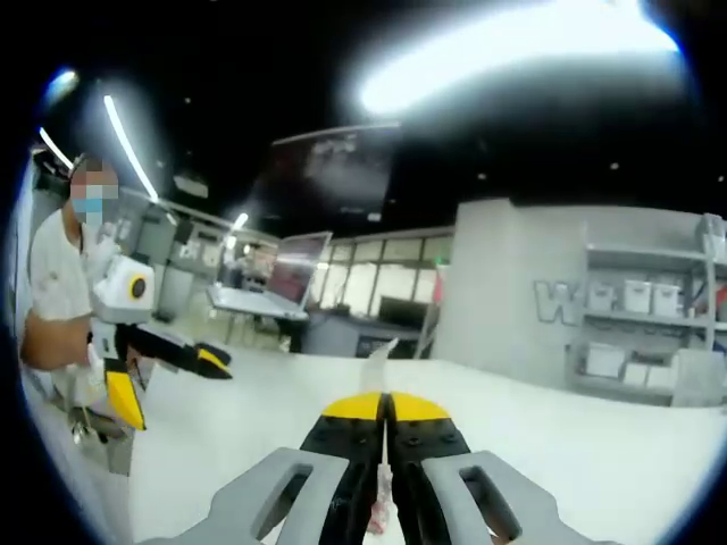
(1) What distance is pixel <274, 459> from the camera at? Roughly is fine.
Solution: 2 inches
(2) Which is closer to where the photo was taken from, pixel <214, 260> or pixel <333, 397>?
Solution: pixel <333, 397>
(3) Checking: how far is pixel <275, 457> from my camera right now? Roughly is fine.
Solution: 2 inches
